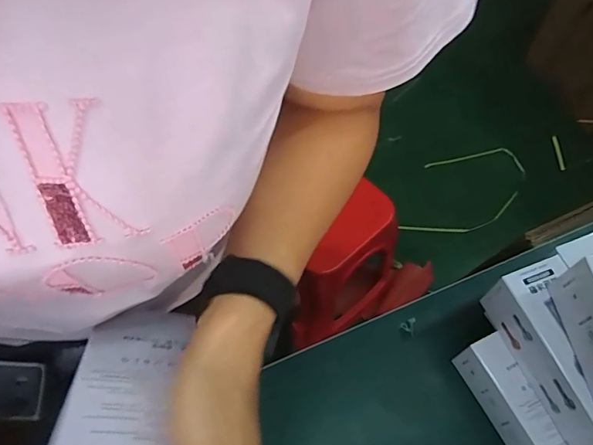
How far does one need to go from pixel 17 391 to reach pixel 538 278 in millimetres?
486

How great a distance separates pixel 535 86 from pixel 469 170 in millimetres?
381

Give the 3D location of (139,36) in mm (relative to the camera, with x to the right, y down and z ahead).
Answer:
(-50, -59, 152)

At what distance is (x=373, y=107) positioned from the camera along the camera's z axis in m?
0.341

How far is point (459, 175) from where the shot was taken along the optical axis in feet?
5.729

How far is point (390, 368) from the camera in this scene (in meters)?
0.569

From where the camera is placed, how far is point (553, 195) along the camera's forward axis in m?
1.496

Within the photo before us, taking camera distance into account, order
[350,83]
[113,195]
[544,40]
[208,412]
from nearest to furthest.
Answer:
1. [113,195]
2. [208,412]
3. [350,83]
4. [544,40]

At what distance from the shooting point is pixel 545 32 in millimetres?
1765

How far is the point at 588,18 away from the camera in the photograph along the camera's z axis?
1558 mm

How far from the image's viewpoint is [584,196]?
140.9 cm

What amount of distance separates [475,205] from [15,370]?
160.0cm

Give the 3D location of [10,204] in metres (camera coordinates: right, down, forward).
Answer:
(-0.108, -0.006, 0.173)

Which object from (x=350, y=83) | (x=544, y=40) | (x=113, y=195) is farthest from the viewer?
(x=544, y=40)

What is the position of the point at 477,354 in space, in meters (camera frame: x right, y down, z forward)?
(0.203, 0.148, 0.470)

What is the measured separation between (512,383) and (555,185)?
1.282 meters

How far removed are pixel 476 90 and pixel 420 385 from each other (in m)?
1.554

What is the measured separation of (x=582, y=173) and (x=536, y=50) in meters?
0.620

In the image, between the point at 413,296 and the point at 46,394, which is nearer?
the point at 46,394

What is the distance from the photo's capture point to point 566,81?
1.629 metres

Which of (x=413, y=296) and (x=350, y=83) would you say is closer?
(x=350, y=83)

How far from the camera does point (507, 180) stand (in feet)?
5.334

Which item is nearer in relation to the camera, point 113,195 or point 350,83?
point 113,195
